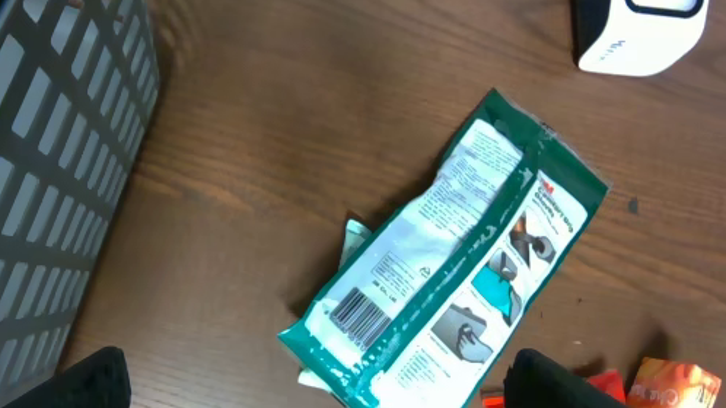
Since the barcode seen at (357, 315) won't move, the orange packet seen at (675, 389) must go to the left in the image to meet it.
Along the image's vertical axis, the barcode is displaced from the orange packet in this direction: up.
